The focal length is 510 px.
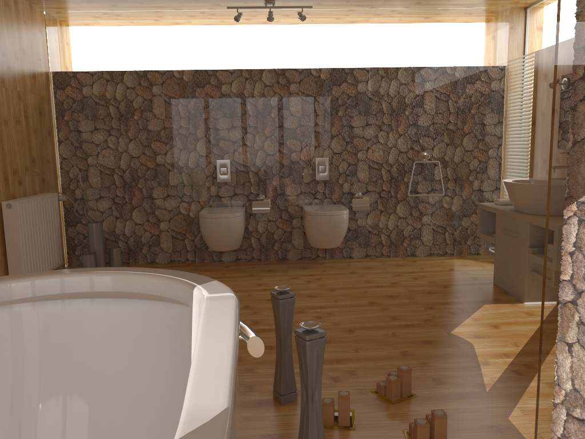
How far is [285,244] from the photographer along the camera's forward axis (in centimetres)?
463

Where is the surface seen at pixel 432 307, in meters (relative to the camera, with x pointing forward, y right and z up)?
(3.26, 0.90, -0.56)

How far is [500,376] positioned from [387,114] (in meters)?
2.76

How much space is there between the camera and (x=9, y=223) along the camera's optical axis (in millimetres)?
3504

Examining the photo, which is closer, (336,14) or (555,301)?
(555,301)

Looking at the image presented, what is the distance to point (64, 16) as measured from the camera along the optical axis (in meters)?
4.27

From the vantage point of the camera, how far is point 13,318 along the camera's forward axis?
1.38 metres

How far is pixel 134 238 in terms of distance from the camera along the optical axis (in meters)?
4.57

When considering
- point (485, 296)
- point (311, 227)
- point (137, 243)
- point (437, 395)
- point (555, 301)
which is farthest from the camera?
point (137, 243)

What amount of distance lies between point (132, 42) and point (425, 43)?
2531 mm

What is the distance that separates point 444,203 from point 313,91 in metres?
1.57

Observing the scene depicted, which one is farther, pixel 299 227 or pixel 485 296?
pixel 299 227

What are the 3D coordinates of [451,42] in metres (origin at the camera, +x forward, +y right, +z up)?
(4.43, 1.39, 1.55)

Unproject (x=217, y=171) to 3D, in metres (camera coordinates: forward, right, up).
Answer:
(4.50, -0.67, 0.43)

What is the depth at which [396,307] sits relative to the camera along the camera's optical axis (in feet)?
10.7

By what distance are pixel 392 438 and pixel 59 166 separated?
3.78 m

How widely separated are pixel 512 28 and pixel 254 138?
2.45 meters

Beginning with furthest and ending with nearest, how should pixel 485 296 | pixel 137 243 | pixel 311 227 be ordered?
pixel 137 243
pixel 311 227
pixel 485 296

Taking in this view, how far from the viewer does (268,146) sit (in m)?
4.50

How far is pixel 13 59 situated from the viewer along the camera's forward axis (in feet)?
12.3

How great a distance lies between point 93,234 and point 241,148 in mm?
1439

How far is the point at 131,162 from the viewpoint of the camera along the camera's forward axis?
14.7 ft

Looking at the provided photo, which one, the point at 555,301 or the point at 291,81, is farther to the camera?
the point at 291,81
